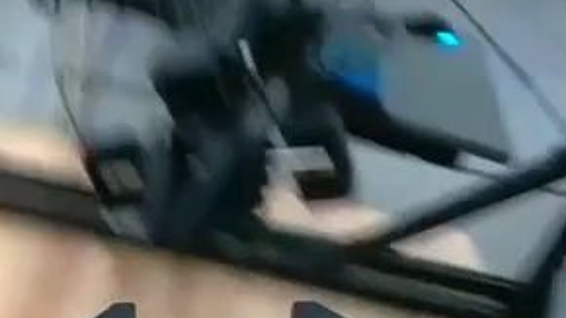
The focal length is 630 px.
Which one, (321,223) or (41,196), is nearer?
(41,196)

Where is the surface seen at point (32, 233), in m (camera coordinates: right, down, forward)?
(-0.253, 0.074, 0.604)

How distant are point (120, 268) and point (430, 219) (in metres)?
0.305

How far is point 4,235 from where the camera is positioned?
0.588m

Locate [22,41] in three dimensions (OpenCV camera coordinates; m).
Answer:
(-1.314, -0.599, 3.072)

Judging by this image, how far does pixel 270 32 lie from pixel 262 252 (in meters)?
0.293

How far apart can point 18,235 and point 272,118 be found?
33.7 centimetres

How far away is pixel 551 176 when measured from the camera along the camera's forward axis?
62.3 cm

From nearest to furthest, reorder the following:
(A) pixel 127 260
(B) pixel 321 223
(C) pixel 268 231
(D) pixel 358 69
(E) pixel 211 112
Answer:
(E) pixel 211 112 < (A) pixel 127 260 < (C) pixel 268 231 < (B) pixel 321 223 < (D) pixel 358 69

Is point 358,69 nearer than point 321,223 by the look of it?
No

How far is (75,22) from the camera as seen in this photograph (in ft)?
3.369

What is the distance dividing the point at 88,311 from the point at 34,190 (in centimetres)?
17.4

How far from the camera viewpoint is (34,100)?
2597mm

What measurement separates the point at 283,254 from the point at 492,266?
265 mm

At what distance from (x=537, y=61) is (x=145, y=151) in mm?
4215

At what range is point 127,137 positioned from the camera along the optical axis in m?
0.434

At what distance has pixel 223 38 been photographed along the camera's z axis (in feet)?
1.332

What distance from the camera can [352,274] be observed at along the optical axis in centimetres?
67.9

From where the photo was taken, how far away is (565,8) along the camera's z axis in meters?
5.619

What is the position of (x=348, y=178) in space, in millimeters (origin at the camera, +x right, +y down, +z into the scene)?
(39, 13, 412)

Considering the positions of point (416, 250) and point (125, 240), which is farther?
point (416, 250)

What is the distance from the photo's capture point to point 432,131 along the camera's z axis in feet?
3.164

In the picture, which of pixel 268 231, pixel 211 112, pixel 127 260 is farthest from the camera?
pixel 268 231
